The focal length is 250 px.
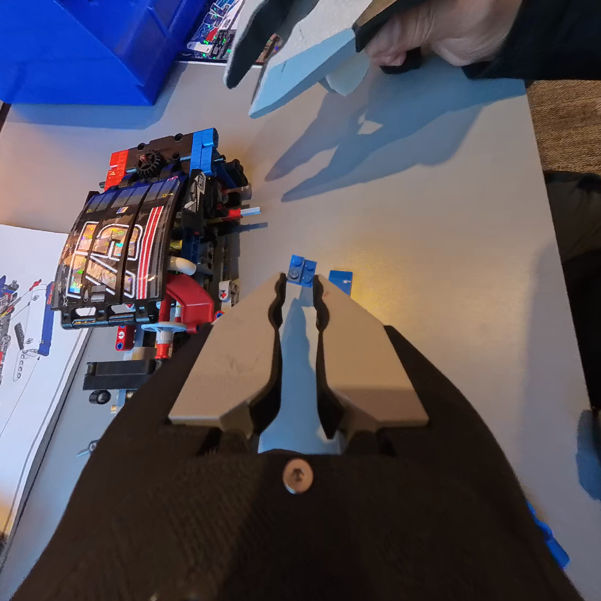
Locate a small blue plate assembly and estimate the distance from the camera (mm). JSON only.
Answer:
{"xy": [302, 270], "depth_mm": 149}

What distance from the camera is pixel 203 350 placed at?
84 millimetres

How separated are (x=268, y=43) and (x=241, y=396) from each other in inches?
13.37

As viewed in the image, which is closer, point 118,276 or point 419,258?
point 118,276

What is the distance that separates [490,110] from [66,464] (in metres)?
0.414

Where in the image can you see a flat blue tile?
(341,279)

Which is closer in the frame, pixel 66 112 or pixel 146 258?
pixel 146 258

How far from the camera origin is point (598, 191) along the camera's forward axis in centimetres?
23.4

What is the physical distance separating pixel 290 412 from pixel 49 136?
1.400ft

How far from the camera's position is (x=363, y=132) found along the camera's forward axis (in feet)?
0.670

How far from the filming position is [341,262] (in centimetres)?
18.3

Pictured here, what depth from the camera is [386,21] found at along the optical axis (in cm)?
12.0

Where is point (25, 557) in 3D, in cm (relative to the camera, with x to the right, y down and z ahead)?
(-19.9, 18.6, 18.3)

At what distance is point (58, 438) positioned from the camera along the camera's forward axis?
20.1 centimetres

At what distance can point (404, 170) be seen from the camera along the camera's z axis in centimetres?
18.8

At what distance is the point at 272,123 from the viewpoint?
0.229 meters

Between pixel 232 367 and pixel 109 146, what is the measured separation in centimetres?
33.0

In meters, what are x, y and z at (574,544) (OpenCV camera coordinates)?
(0.131, 0.116, 0.120)

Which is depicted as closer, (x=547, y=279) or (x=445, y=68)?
(x=547, y=279)
